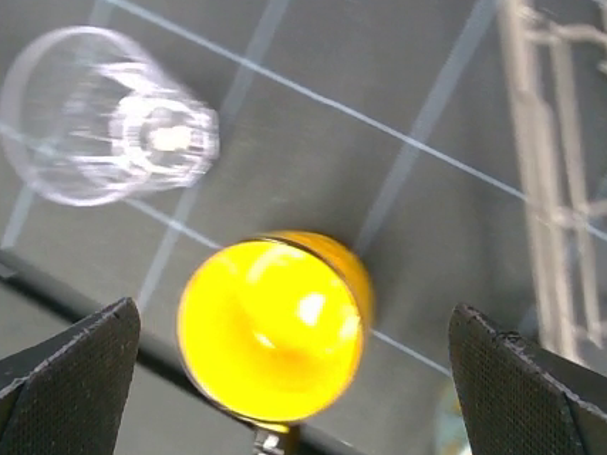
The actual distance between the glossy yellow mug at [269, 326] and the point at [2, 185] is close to 20.8 cm.
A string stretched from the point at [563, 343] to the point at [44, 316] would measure 31.6 cm.
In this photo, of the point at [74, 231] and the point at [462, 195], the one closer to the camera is the point at [462, 195].
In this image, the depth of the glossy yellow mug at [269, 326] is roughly 32.4 cm.
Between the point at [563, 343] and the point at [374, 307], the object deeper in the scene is the point at [374, 307].
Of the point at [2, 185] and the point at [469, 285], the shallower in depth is the point at [469, 285].
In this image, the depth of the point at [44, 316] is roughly 37.0 cm.
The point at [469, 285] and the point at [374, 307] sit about 5.6 cm from each other.
